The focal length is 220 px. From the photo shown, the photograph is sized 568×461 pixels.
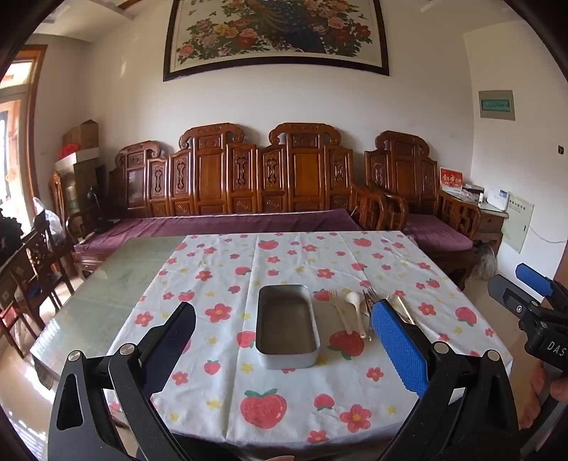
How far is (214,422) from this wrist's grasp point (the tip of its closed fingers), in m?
0.328

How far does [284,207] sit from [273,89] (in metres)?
0.913

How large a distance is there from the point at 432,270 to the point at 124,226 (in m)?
1.945

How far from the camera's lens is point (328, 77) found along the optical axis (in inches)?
50.71

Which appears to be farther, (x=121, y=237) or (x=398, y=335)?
(x=121, y=237)

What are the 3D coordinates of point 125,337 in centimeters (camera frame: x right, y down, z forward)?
(-40.2, 24.4, 40.6)

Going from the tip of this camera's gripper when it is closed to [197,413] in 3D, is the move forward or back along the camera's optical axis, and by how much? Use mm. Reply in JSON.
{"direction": "forward", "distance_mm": 145}

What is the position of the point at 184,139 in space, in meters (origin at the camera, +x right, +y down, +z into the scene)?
(-0.771, -0.790, 1.437)

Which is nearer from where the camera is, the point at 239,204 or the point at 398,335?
the point at 398,335

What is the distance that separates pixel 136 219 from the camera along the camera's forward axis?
1534 millimetres

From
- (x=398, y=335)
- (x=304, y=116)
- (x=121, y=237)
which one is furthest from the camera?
(x=304, y=116)

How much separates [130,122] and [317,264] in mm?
1954

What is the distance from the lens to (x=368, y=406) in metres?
0.286

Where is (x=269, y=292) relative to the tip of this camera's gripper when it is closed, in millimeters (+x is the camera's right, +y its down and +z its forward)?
(-35, 95, 416)

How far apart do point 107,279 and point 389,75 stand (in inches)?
87.89

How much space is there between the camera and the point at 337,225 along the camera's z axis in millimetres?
1307

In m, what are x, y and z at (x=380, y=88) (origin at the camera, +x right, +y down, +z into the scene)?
(0.775, -1.223, 1.296)

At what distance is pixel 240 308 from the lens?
541 millimetres

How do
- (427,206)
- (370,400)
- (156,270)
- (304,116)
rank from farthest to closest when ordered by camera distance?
(427,206) → (304,116) → (156,270) → (370,400)

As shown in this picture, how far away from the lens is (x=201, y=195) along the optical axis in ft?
5.089

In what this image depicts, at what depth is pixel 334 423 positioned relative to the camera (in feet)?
0.871

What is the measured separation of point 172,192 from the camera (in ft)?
5.049

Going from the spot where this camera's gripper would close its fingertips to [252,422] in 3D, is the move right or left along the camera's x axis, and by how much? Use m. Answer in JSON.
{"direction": "left", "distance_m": 0.051}

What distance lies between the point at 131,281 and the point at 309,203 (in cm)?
126.1

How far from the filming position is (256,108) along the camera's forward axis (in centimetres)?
140.1

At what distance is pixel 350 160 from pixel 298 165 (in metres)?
0.389
